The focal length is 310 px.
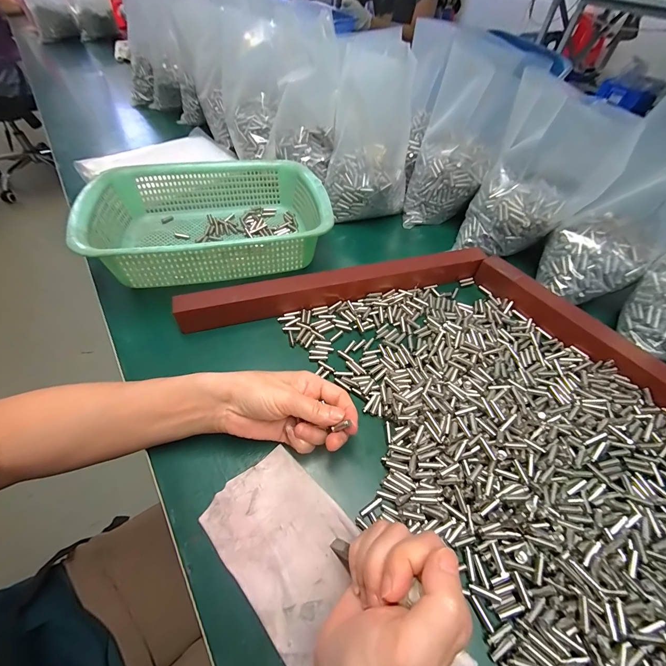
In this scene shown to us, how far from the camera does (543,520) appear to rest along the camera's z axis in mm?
253

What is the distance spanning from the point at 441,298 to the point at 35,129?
2534 mm

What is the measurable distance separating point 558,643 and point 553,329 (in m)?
0.295

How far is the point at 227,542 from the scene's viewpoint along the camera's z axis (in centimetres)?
24.1

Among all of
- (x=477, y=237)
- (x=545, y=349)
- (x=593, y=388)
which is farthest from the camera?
(x=477, y=237)

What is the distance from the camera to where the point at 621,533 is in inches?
9.71

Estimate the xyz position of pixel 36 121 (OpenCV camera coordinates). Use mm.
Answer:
(-1659, -1183, 1720)

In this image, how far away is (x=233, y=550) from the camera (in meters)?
0.237

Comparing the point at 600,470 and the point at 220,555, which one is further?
the point at 600,470

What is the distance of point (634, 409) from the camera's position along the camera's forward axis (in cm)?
31.7

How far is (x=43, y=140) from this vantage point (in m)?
1.838

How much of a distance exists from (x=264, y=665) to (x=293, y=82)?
2.035ft

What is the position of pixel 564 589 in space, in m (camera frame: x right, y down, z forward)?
(0.163, 0.180, 0.225)

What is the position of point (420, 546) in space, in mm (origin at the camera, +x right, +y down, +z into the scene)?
(47, 115, 170)

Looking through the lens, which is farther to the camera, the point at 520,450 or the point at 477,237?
the point at 477,237

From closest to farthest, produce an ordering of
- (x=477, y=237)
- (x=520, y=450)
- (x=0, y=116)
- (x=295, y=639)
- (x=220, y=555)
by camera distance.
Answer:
(x=295, y=639) → (x=220, y=555) → (x=520, y=450) → (x=477, y=237) → (x=0, y=116)

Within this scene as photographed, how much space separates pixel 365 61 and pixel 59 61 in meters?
1.477

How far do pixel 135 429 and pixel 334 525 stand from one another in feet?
0.595

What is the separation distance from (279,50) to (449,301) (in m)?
0.488

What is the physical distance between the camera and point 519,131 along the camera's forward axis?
1.299ft

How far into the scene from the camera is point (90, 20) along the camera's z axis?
1.085 metres

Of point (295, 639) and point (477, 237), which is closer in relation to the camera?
point (295, 639)

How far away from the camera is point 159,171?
0.454m
